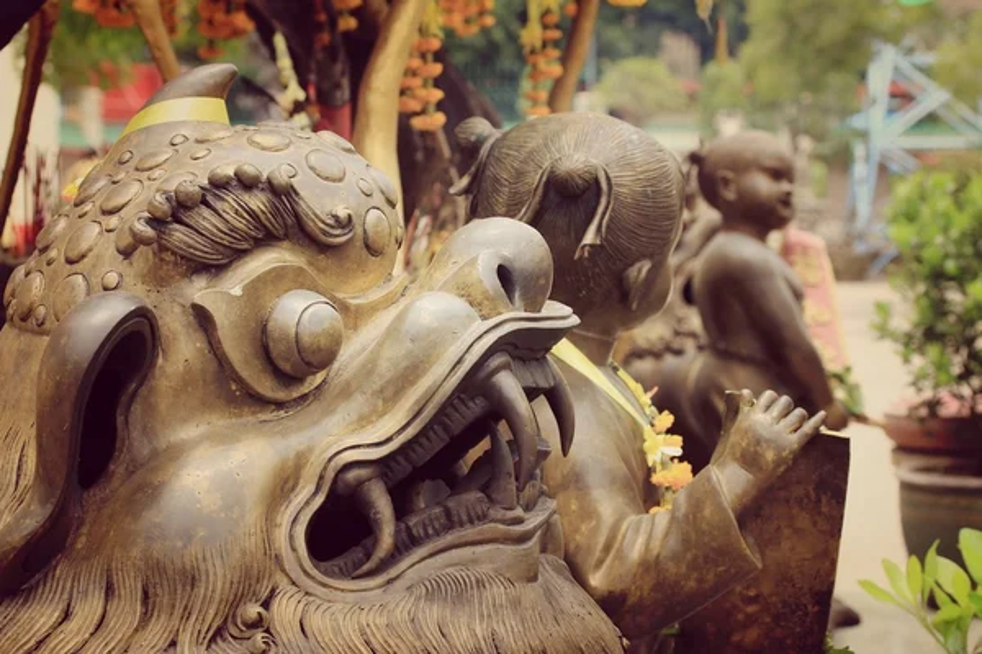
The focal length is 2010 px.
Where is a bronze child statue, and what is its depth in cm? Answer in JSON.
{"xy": [609, 296], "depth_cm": 214.5}
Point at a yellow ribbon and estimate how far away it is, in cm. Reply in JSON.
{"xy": [180, 113], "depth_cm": 176.9}
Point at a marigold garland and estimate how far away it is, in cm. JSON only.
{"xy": [660, 448], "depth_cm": 209.2}
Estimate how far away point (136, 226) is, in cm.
160.9
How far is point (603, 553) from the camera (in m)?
1.923
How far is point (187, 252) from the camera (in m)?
1.610
